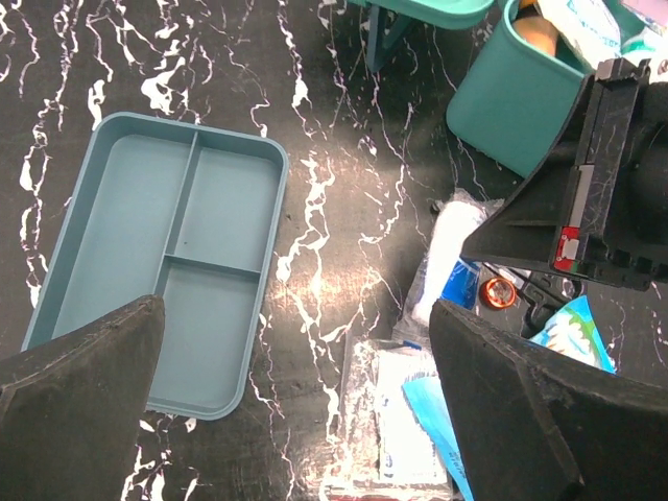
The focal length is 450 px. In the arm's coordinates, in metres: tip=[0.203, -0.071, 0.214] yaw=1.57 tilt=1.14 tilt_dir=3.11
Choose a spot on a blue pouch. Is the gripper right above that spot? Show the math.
Blue pouch: at (425, 397)
Spot straight below the gripper: (282, 347)
Gap right in the picture ≈ 0.100 m
Gap up in the picture ≈ -0.036 m
Picture right, in the arm's axes = (cos(yaw), sin(yaw)) = (cos(1.57), sin(1.57)) = (0.001, 1.000)
Picture up, in the arm's axes = (-sin(yaw), cos(yaw)) = (-1.000, 0.001)
Move = gap right × picture right + gap up × picture up = 0.100 × (0.001, 1.000) + (-0.036) × (-1.000, 0.001) = (0.036, 0.100) m
Goal = tip + move = (0.203, -0.071) + (0.036, 0.100) = (0.239, 0.029) m
Length of the move = √(0.036² + 0.100²) = 0.106 m
Lined up (within 0.02 m)? 0.106 ≥ 0.02, so no
